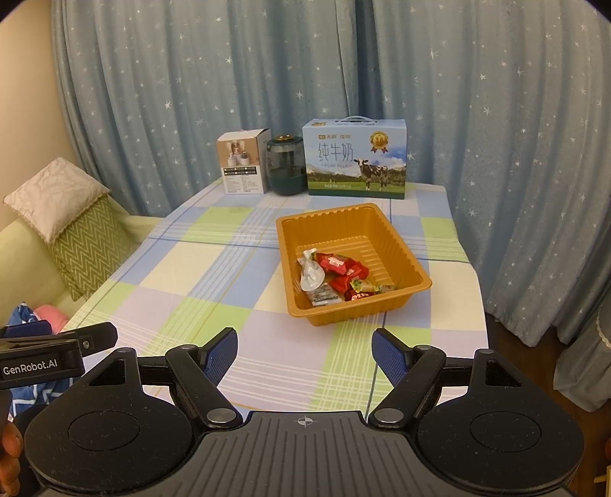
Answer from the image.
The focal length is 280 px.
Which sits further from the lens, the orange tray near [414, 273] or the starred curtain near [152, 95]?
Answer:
The starred curtain.
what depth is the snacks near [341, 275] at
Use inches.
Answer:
~19.6 inches.
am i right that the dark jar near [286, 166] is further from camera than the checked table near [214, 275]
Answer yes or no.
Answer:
Yes.
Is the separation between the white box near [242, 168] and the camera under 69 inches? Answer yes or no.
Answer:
Yes.
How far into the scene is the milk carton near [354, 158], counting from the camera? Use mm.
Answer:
~715 millimeters.
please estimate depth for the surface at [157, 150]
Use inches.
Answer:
~45.5 inches.
